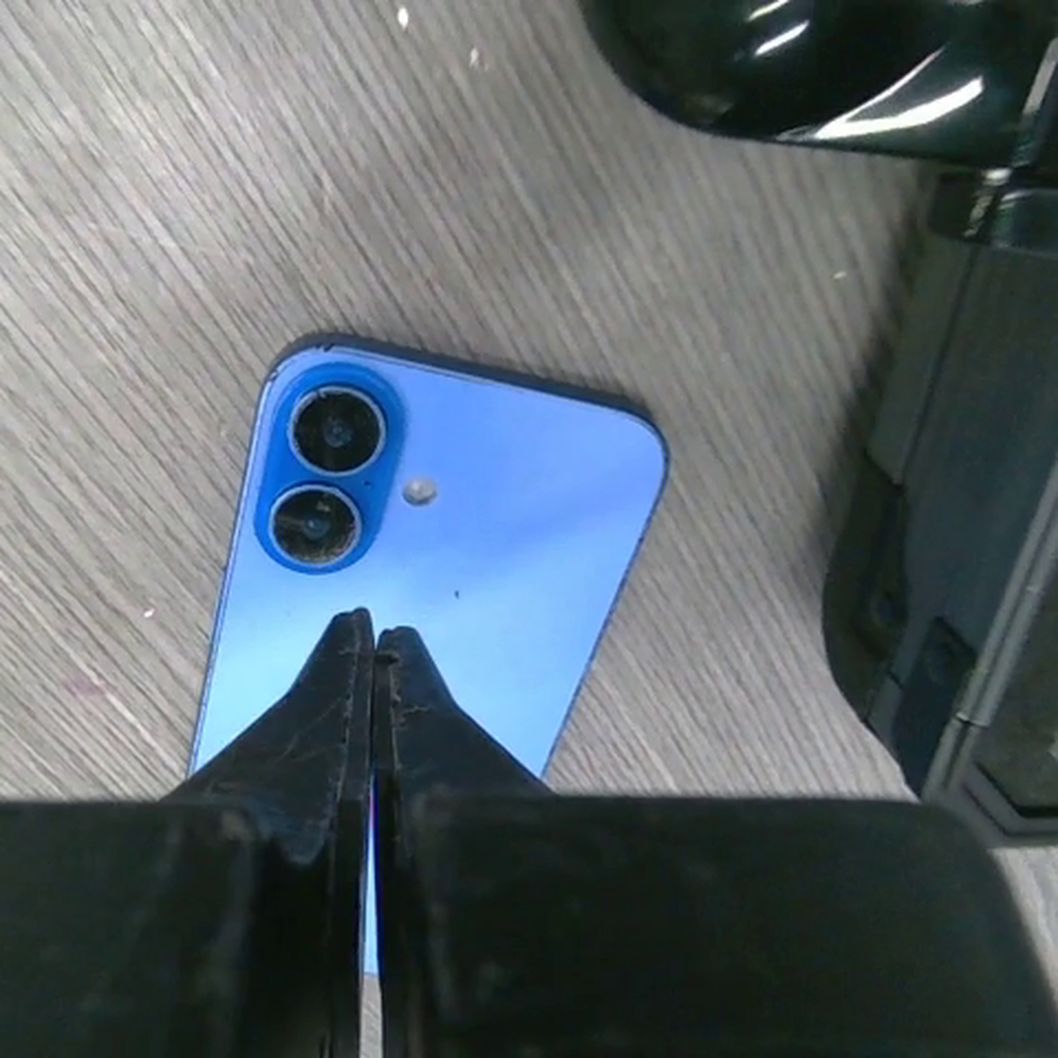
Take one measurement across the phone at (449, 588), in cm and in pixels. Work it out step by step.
Actual size: about 7.1 cm
Opposite edges: (232, 545), (604, 620)
Size in pixels = sqrt((604 - 232)^2 + (620 - 545)^2) = 379 px
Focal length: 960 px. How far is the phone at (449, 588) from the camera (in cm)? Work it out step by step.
Distance = focal length * actual size / size in pixels = 960 * 7.1 / 379 = 18.0 cm
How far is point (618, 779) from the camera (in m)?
0.208
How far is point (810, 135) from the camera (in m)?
0.116
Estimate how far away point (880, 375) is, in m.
0.165
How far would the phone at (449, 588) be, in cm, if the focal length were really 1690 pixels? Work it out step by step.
Distance = focal length * actual size / size in pixels = 1690 * 7.1 / 379 = 31.7 cm
